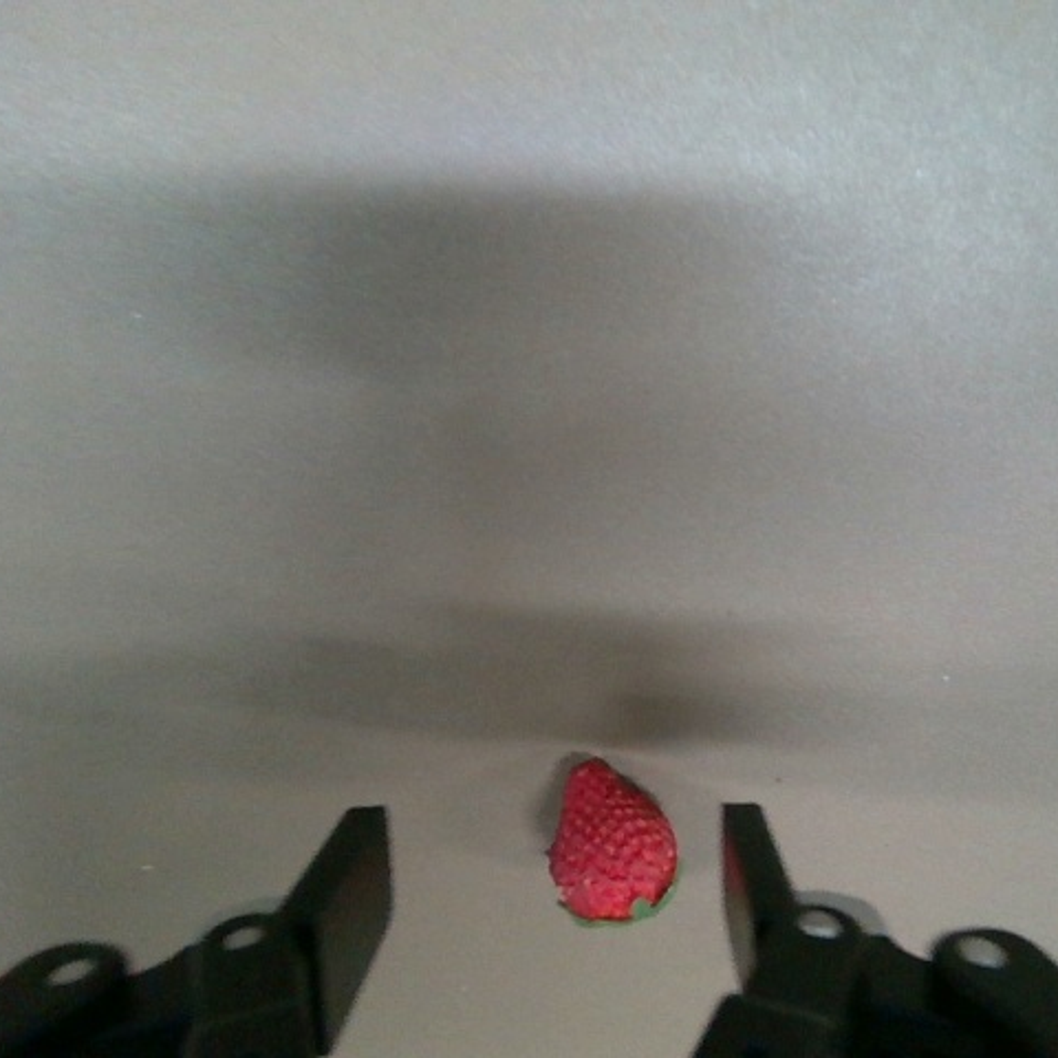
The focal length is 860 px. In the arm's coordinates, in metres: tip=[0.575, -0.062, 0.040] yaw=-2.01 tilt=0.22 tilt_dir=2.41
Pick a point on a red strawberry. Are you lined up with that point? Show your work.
Red strawberry: pixel (613, 854)
Where the gripper would land: (577, 716)
Offset right in the image: about 0.010 m
Offset up in the image: about -0.023 m
Image right, in the arm's axes = (cos(yaw), sin(yaw)) = (cos(-2.01), sin(-2.01)) = (-0.425, -0.905)
Image up, in the arm's axes = (-sin(yaw), cos(yaw)) = (0.905, -0.425)
Move = offset right * image right + offset up * image up = 0.010 * (-0.425, -0.905) + (-0.023) * (0.905, -0.425) = (-0.025, 0.001) m
Target = tip + move = (0.575, -0.062) + (-0.025, 0.001) = (0.550, -0.061) m
Length of the move = sqrt((-0.025)^2 + 0.001^2) = 0.025 m
Lined up (within 0.02 m)? 0.025 >= 0.02, so no
